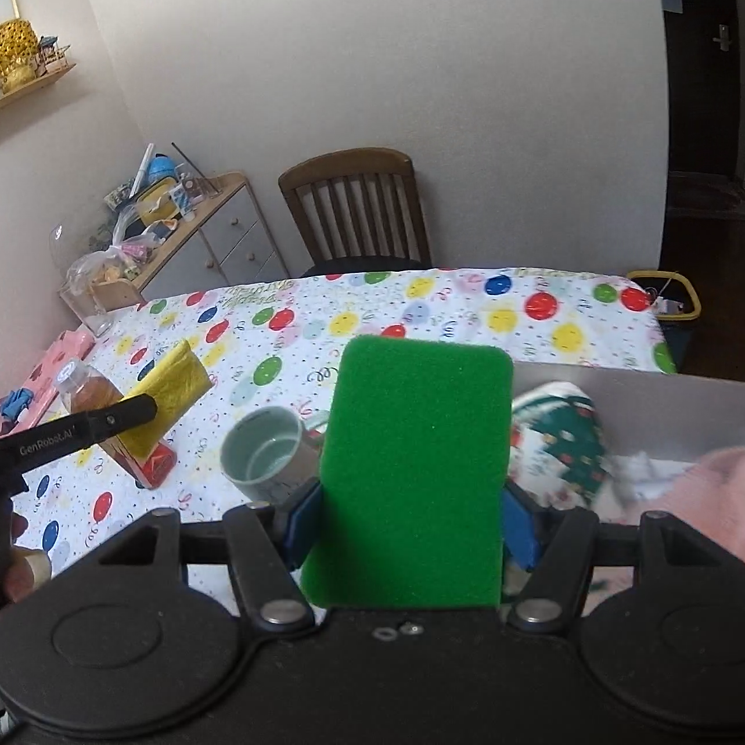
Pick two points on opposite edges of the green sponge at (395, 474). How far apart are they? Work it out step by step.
Actual size: about 5.8 cm
Edges: (320, 469), (504, 483)
Size in pixels = sqrt((504 - 320)^2 + (483 - 469)^2) = 185 px
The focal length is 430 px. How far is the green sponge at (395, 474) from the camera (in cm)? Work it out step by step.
Distance = focal length * actual size / size in pixels = 430 * 5.8 / 185 = 13.5 cm
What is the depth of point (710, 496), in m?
0.196
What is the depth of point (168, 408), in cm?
25.7
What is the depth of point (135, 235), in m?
0.965
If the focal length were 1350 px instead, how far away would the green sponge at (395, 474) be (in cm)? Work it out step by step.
Distance = focal length * actual size / size in pixels = 1350 * 5.8 / 185 = 42.3 cm
